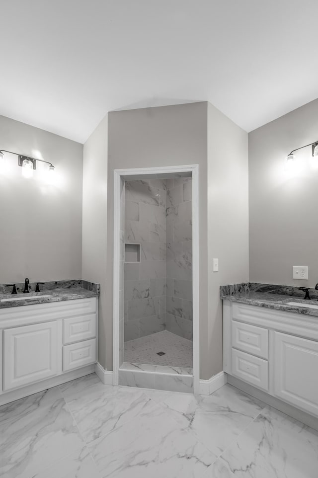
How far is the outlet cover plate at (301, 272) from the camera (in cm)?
210.4
